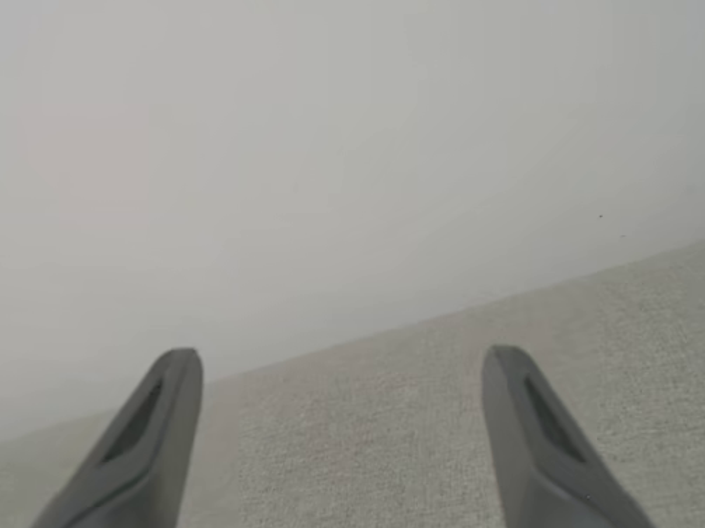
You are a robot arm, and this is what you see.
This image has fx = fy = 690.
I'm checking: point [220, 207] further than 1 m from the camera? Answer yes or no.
no
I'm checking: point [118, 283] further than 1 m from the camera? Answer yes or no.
no
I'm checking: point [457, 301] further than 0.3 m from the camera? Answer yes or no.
yes
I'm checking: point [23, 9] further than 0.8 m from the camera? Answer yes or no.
no
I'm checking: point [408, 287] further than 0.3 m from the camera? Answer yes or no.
yes
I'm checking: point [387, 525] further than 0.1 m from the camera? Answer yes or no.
yes
